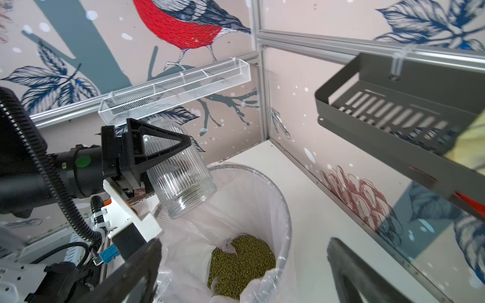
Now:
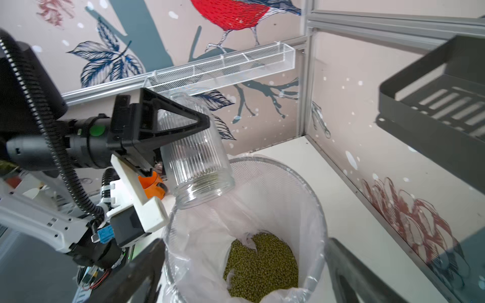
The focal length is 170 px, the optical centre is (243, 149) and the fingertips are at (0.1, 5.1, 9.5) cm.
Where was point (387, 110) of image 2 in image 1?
[323, 112]
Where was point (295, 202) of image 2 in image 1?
[264, 199]
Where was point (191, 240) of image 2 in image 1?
[170, 254]
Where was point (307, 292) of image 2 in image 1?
[278, 270]
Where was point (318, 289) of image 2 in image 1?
[287, 266]
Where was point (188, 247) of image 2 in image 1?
[168, 261]
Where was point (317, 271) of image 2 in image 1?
[285, 251]
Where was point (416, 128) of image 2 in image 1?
[344, 124]
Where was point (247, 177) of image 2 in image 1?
[219, 185]
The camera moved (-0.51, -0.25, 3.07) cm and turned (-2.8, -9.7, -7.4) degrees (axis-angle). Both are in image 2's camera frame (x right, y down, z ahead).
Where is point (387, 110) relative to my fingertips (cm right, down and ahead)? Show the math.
Match in image 1: (323, 112)
Lens distortion: small
Without the rotation = (323, 112) rotated by (2.8, 9.7, 7.4) degrees = (368, 113)
Disparity in x = 368 - 387 = -19 px
Pixels from centre = 368 - 243 = 125 px
Depth = (focal length * move right - pixels from centre * move ahead) / disparity = (170 * (-0.51) - 125 * 3.07) / (-19) = (-86.7 - 383.75) / (-19) = -470.45 / (-19) = 24.8 cm
Right of the camera ≈ 21.0 cm
Down from the camera ≈ -5.3 cm
From the fingertips = (right, down, depth) - fingertips = (21.0, -5.3, 24.8) - (0.1, 5.1, 9.5) = (20.9, -10.4, 15.3) cm
Would closing now pinch that exact spot? no
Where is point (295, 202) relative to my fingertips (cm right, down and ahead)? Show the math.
Match in image 1: (264, 199)
Lens distortion: small
Without the rotation = (264, 199) rotated by (2.8, 9.7, 7.4) degrees = (287, 196)
Disparity in x = 287 - 295 = -8 px, too small to triangulate
Estimated depth ≈ 30.8 cm
Right of the camera ≈ 9.5 cm
Down from the camera ≈ 8.9 cm
From the fingertips = (right, down, depth) - fingertips = (9.5, 8.9, 30.8) - (0.1, 5.1, 9.5) = (9.4, 3.8, 21.3) cm
Would closing now pinch that exact spot? no
